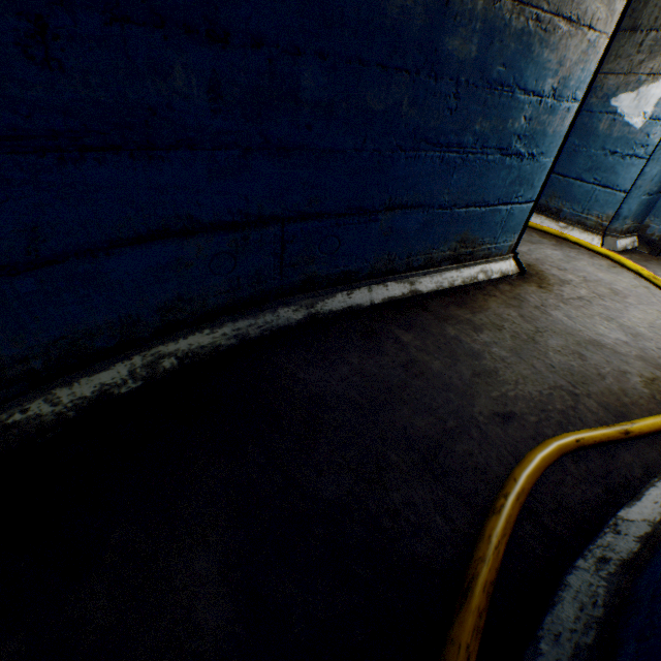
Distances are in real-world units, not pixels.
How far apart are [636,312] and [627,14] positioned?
304 cm

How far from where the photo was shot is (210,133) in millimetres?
1223

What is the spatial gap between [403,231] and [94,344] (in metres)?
1.75

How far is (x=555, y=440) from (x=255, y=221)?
1629 mm

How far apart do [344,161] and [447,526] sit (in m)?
1.61

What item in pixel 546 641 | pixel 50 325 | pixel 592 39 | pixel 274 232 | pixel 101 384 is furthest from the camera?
pixel 592 39

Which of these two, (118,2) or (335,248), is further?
(335,248)

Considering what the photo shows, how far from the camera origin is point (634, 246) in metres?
3.96

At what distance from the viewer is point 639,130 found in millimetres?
3332

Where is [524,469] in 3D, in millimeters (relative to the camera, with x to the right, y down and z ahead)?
(747, 536, 1274)

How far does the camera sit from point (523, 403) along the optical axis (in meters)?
1.66

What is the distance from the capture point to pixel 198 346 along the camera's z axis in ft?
5.29

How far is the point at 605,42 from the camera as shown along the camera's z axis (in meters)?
2.05

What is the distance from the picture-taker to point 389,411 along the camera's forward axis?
4.99 ft

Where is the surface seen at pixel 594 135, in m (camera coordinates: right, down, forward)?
(2.92, -2.15, 3.65)

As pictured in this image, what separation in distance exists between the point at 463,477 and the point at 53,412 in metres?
1.58

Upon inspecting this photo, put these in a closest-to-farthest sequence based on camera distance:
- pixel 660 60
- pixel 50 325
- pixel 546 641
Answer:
pixel 546 641
pixel 50 325
pixel 660 60

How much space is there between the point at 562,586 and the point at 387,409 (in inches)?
31.4

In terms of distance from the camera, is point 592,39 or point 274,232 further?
point 592,39

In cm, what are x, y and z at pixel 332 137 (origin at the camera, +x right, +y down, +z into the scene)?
(1, -89, 152)

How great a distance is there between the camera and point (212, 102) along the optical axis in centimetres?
118

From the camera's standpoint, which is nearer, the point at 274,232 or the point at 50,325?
the point at 50,325

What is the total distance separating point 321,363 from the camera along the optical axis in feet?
5.69
